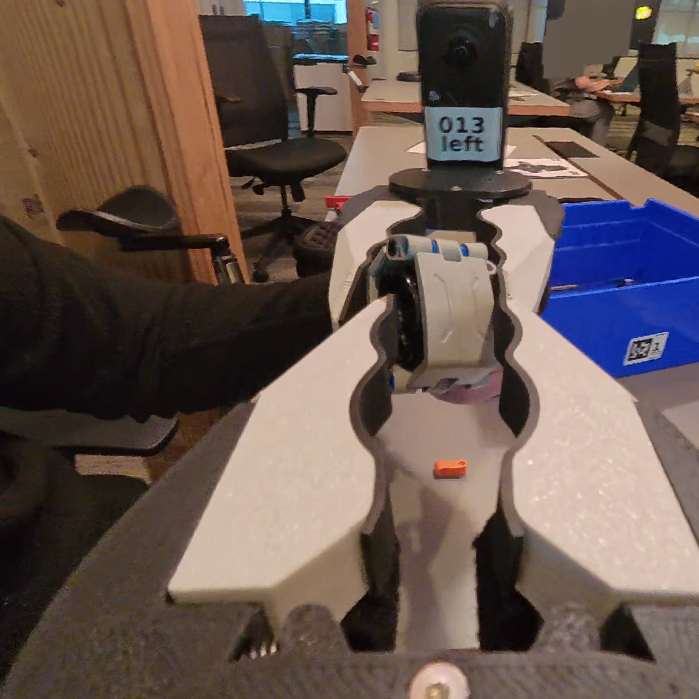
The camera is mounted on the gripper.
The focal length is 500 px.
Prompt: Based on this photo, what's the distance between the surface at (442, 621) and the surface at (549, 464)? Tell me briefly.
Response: Around 23.2 centimetres, point to point.

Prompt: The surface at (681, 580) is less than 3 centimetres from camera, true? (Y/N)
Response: N.

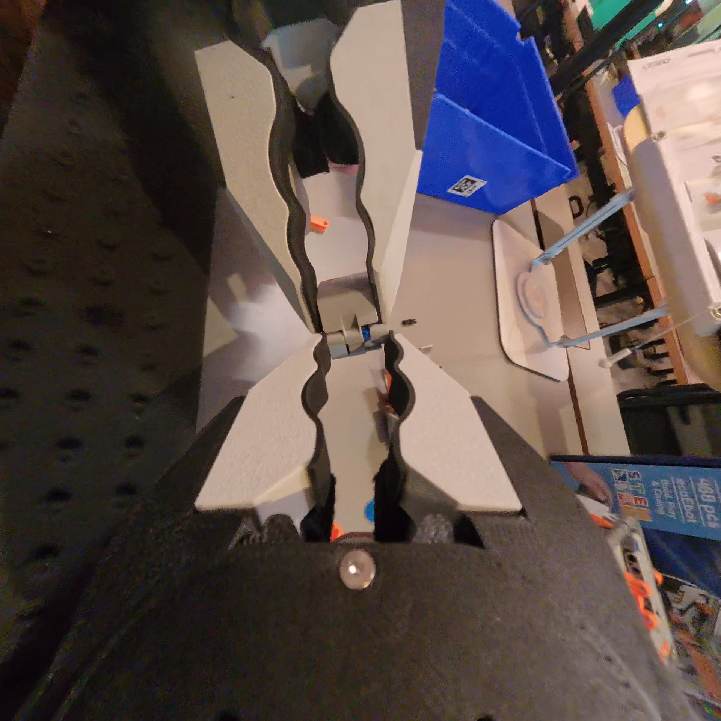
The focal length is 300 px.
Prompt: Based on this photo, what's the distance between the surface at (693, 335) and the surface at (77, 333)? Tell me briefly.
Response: Around 46.1 centimetres, point to point.

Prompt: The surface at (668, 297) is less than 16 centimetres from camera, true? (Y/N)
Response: N.

